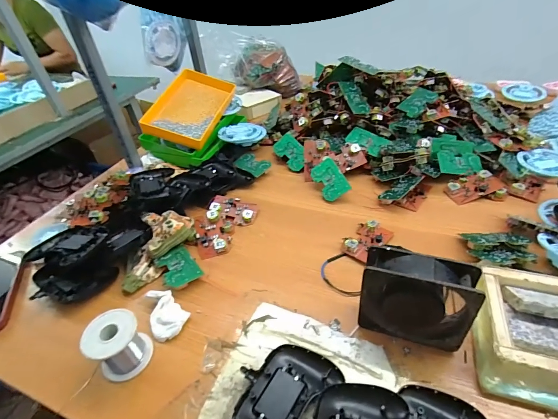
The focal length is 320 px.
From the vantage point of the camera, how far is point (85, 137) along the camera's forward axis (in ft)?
5.193

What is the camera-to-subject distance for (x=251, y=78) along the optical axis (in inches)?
39.21

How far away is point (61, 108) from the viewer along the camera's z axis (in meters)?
1.126

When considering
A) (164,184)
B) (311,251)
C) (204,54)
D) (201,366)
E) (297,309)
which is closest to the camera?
(201,366)

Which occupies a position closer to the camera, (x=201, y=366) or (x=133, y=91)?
(x=201, y=366)

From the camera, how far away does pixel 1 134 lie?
0.990 m

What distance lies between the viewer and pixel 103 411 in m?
0.368

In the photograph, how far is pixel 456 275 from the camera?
34.7 centimetres

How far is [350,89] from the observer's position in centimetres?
72.8

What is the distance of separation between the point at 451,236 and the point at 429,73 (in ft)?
1.612

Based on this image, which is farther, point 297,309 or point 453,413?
point 297,309

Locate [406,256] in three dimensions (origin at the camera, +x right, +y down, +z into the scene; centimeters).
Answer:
(14.7, 5.4, 36.4)

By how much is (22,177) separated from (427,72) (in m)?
1.697

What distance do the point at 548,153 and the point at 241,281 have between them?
0.698 metres

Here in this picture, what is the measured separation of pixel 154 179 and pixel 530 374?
652mm

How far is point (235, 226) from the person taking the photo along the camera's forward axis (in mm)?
596

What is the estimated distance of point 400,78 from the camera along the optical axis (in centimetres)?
83.6

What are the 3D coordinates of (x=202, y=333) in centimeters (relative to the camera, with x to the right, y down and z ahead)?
(-10.5, 17.0, 43.3)

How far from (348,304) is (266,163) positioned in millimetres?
384

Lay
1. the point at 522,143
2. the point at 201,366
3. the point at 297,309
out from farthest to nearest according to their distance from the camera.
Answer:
the point at 522,143 → the point at 297,309 → the point at 201,366

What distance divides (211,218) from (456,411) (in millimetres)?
441

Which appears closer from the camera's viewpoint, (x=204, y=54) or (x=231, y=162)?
(x=231, y=162)

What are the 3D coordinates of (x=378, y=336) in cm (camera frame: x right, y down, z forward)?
(12.8, 16.5, 40.9)
